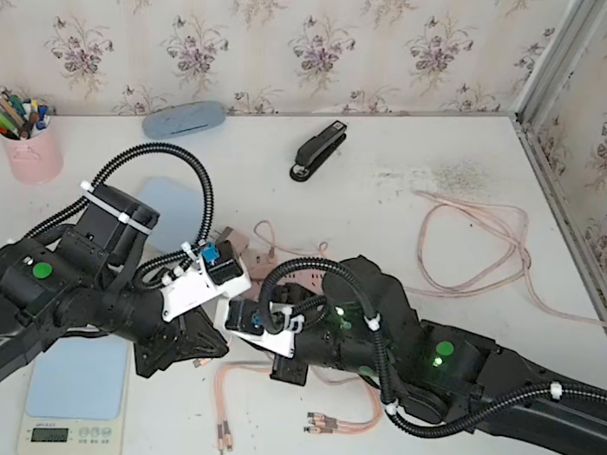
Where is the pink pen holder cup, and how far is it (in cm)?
(38, 159), 105.5 cm
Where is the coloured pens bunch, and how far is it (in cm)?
(19, 120), 107.4 cm
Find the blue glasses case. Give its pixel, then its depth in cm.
(166, 123), 116.9 cm
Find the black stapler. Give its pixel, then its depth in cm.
(312, 153), 110.4 cm
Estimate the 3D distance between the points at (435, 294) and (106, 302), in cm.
59.4
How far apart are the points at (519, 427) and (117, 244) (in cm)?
37.1
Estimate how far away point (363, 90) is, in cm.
123.5
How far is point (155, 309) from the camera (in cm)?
61.2
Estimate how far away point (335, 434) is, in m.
0.849
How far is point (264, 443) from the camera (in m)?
0.836
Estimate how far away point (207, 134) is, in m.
1.186
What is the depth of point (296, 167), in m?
1.121
